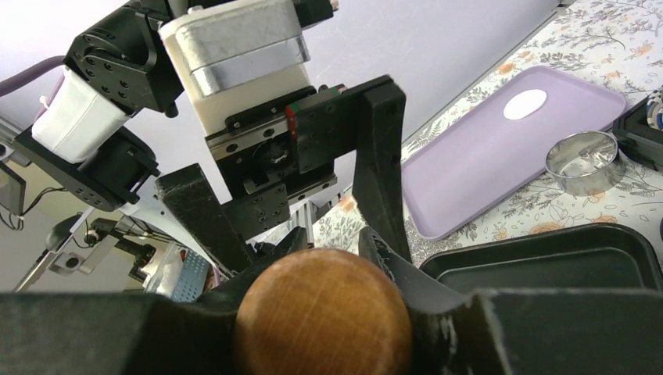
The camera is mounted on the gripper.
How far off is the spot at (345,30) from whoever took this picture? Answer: 27.1 in
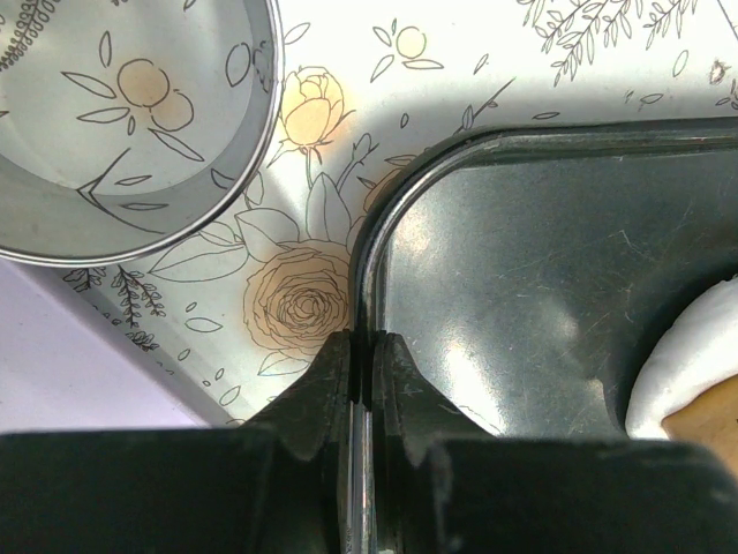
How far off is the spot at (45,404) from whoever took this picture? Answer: 5.5 in
